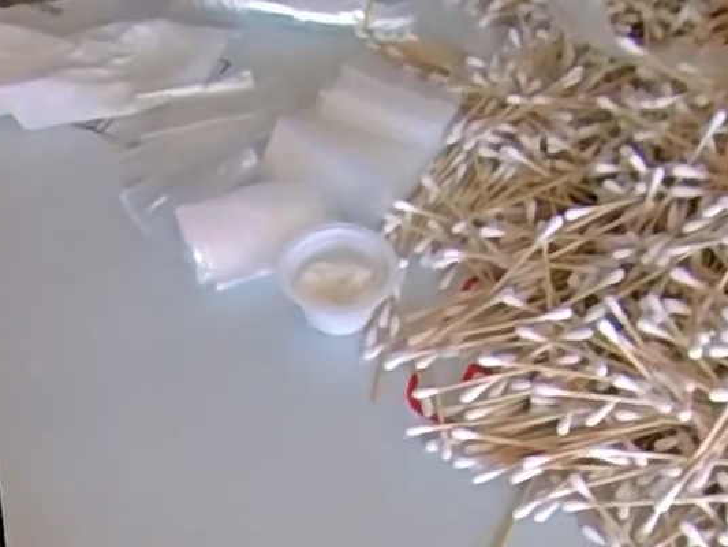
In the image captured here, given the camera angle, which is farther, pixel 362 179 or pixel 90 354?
pixel 362 179

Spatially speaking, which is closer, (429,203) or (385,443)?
(385,443)

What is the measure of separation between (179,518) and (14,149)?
0.24 m

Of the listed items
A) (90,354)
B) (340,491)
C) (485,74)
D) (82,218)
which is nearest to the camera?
(340,491)

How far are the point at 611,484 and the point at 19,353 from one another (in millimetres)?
266

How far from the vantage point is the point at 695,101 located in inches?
17.55

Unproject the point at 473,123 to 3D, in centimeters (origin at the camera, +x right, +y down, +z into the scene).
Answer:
(5.8, -7.9, 51.3)

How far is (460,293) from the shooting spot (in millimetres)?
460

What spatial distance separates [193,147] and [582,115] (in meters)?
0.21

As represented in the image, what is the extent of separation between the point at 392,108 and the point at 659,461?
0.782ft

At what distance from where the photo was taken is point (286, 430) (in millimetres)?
417

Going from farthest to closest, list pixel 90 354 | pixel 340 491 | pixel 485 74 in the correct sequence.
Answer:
pixel 485 74
pixel 90 354
pixel 340 491

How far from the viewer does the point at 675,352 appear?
0.40m

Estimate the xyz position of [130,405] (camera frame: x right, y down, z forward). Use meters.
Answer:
(-0.103, 0.058, 0.425)

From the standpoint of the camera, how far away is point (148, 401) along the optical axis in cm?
42.7

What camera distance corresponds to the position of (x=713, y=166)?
0.43 m

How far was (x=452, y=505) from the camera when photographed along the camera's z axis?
1.286 feet

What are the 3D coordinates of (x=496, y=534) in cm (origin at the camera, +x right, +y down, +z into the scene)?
(5.2, 10.3, 38.4)

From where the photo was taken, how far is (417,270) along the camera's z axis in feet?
1.56

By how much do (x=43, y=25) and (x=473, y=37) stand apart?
10.27 inches

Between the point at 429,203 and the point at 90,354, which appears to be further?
the point at 429,203

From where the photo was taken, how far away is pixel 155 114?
53.3cm
